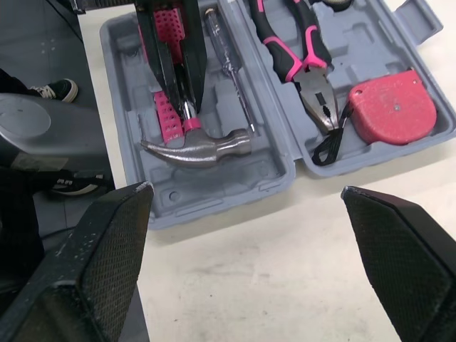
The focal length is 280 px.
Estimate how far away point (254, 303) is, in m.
0.192
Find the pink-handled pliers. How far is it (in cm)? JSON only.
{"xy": [316, 51], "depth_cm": 22.7}
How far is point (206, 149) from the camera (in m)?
0.182
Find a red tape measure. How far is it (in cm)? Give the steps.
Location: (392, 107)
Opposite edges: (352, 121), (432, 100)
Size in the image = √((432 - 352)² + (121 - 100)²) = 83 px
Physical size ≈ 6.0 cm
Depth = focal length · physical size / size in the image = 280 · 6.0 / 83 = 20.2 cm
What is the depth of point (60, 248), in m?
0.060
